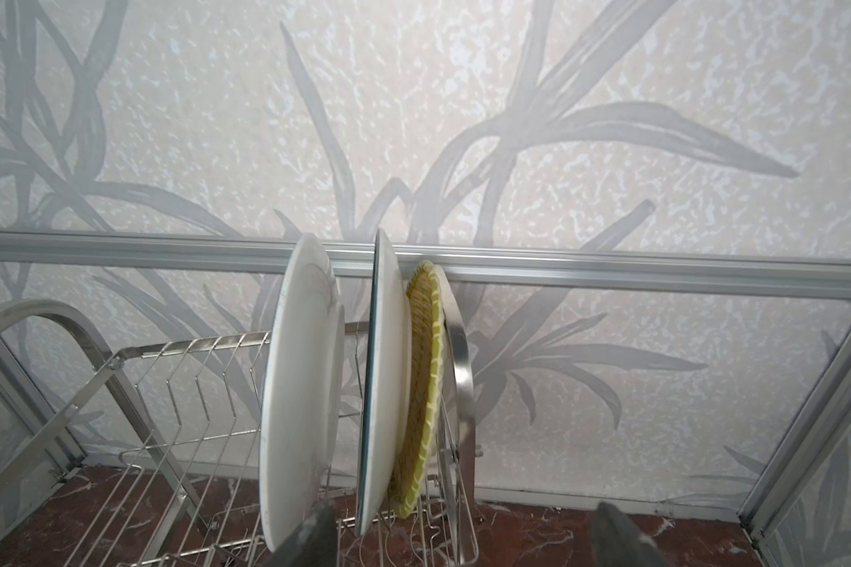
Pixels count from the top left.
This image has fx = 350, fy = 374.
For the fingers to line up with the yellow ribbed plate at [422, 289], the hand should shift 2.3 cm to the left.
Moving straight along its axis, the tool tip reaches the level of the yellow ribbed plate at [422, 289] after 16.2 cm.
